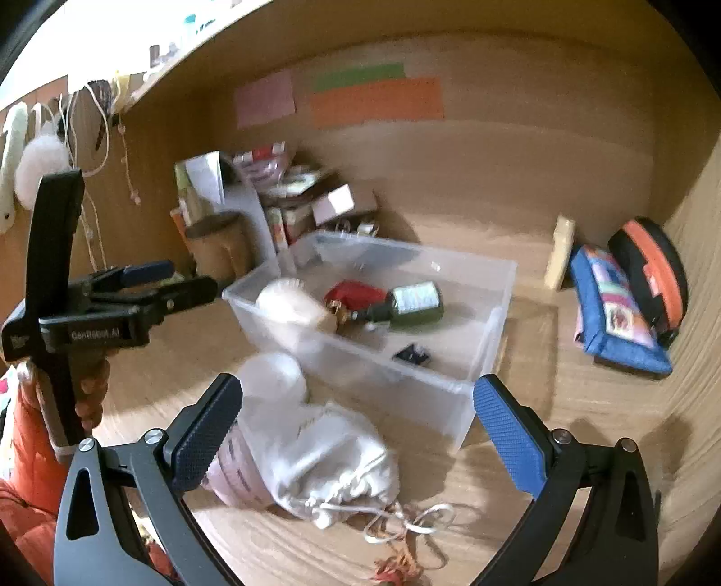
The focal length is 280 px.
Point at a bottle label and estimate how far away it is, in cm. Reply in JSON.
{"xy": [414, 298], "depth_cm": 27.3}
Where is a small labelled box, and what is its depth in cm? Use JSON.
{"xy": [349, 200], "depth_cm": 36.4}
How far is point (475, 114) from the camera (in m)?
0.280
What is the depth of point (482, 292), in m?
0.277
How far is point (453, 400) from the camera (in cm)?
15.6
